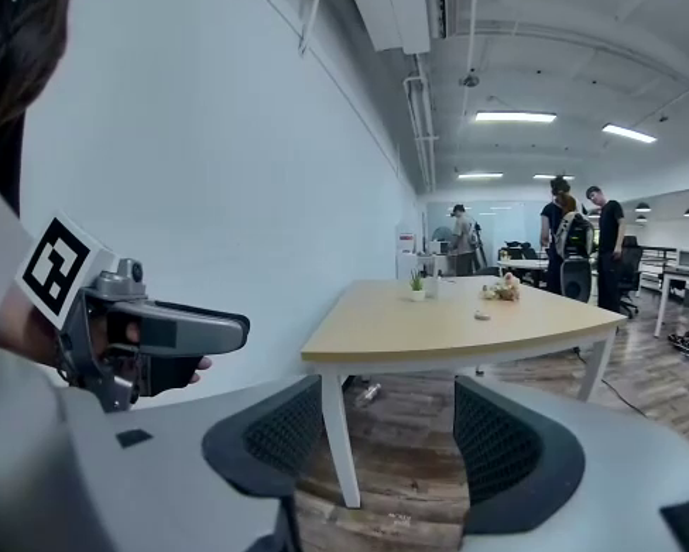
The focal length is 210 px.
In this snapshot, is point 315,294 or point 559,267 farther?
point 559,267

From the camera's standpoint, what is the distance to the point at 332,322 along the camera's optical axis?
0.677 metres

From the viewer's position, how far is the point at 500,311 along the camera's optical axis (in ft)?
1.985

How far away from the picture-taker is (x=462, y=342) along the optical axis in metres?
0.441

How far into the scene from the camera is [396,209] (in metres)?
3.153

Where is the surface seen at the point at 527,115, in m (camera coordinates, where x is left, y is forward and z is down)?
(-2.447, 1.852, -2.300)

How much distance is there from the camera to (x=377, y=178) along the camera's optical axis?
2.227m

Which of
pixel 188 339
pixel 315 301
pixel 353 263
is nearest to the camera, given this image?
pixel 188 339

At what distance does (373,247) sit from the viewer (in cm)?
209.4

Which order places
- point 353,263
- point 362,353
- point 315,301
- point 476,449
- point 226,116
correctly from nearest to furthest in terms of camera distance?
1. point 476,449
2. point 362,353
3. point 226,116
4. point 315,301
5. point 353,263

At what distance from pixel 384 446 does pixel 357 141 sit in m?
2.186

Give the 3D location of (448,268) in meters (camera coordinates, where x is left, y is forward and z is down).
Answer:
(-1.933, 3.671, -0.132)

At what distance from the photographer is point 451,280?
1265 millimetres

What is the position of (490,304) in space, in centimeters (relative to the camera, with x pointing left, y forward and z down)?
(-55.5, 69.2, 11.2)

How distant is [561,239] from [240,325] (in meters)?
2.320

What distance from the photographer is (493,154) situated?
13.845 feet

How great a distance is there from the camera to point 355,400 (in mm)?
1313

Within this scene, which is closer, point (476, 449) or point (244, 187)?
point (476, 449)

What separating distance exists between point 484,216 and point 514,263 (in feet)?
9.904

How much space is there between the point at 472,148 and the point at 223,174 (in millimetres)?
5876

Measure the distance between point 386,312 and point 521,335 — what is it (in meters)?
0.430

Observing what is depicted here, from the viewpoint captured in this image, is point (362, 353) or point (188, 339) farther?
point (362, 353)

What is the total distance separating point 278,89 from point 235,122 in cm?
35.0
